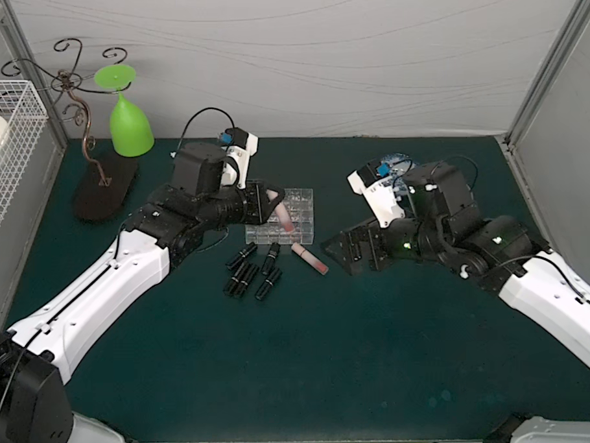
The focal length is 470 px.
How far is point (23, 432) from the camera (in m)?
0.413
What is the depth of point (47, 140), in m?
1.222
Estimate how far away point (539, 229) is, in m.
1.078
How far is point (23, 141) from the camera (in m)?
0.741
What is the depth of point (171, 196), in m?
0.627
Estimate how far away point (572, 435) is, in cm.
56.4
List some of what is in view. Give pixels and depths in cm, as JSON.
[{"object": "copper scroll glass stand", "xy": [103, 192], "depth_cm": 111.4}]
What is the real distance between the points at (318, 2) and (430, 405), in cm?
79.8
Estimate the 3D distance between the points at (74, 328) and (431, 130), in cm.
107.7
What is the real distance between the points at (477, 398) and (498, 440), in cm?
17.1
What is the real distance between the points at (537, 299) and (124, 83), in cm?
72.4
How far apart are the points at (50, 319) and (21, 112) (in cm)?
40.5
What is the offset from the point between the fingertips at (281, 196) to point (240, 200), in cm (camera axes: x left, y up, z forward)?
6.3, -0.3, -9.6
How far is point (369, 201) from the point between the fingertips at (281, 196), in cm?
17.7
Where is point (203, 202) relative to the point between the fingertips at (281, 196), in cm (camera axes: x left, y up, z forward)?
11.1, -0.4, -14.0
